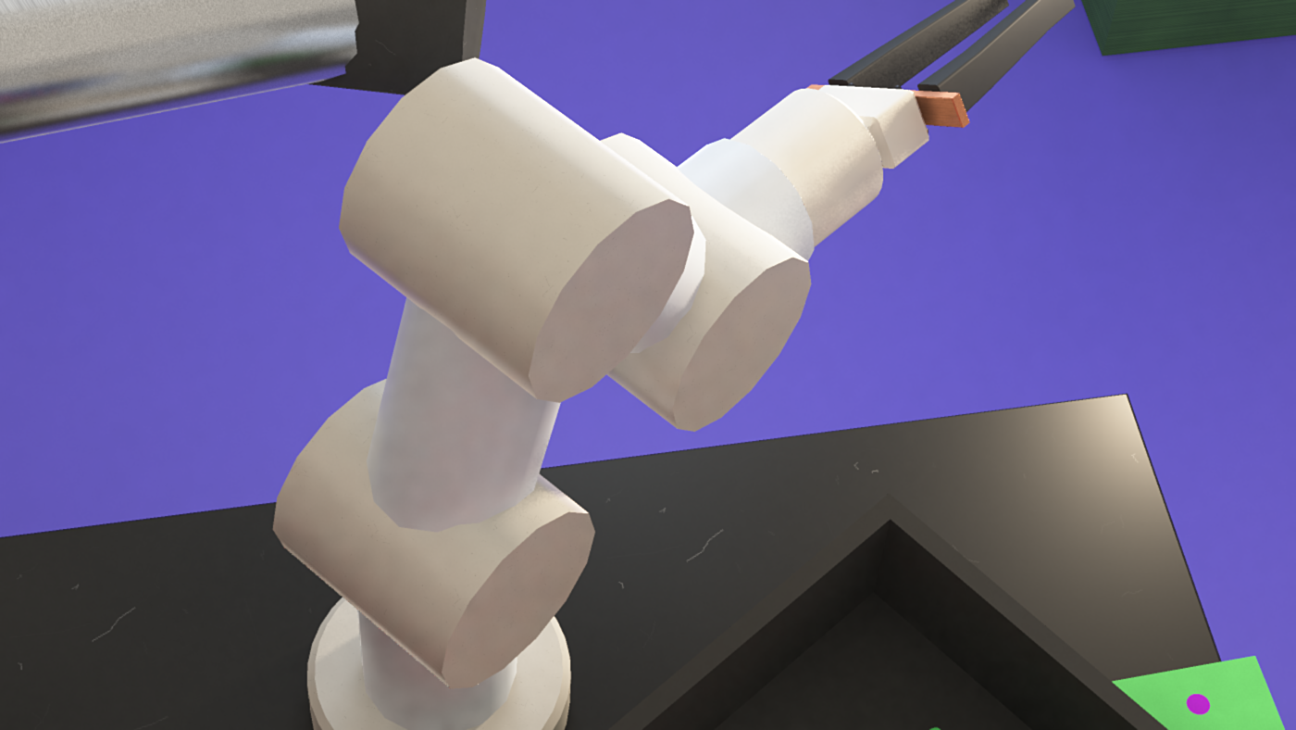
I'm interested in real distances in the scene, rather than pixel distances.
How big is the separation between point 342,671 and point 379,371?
0.939 meters

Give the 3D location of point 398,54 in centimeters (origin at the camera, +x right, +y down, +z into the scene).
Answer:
(-11.4, -14.3, 121.2)

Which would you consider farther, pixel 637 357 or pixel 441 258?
pixel 637 357

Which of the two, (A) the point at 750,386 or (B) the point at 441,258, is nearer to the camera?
(B) the point at 441,258

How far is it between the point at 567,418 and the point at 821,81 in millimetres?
449

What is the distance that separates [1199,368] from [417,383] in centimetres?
129.5

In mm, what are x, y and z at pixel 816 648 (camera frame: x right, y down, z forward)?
(88, 147, 1371)

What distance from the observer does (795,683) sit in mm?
1358

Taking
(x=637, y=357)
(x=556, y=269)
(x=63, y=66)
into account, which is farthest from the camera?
(x=637, y=357)

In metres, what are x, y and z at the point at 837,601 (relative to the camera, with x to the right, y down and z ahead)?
(0.097, 0.121, 1.356)

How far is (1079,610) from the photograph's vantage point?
139.6 centimetres

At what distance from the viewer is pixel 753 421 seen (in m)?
2.226

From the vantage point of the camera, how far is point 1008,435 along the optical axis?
1459 mm

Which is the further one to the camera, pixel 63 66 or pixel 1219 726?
pixel 1219 726

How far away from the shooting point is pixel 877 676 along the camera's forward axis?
4.470ft

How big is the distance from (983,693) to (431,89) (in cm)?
47.7

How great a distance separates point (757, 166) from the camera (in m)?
1.268

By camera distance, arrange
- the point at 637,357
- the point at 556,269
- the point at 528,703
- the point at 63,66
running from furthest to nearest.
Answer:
the point at 528,703, the point at 637,357, the point at 63,66, the point at 556,269

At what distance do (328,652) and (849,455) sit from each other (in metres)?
0.313

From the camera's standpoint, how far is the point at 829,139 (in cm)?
129.0

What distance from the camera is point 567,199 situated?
1046mm

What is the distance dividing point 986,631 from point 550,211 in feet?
1.318

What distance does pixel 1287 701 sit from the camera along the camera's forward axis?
82.39 inches
